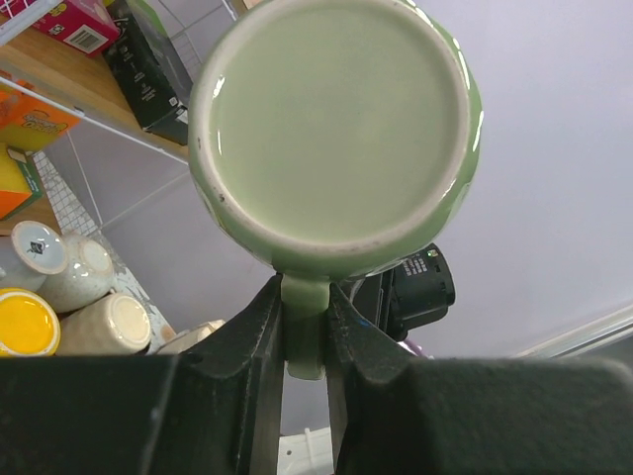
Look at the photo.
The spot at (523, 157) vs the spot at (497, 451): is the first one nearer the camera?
no
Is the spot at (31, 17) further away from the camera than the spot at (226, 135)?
yes
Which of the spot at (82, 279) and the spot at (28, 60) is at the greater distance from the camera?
the spot at (82, 279)
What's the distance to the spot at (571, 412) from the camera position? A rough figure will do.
31 mm
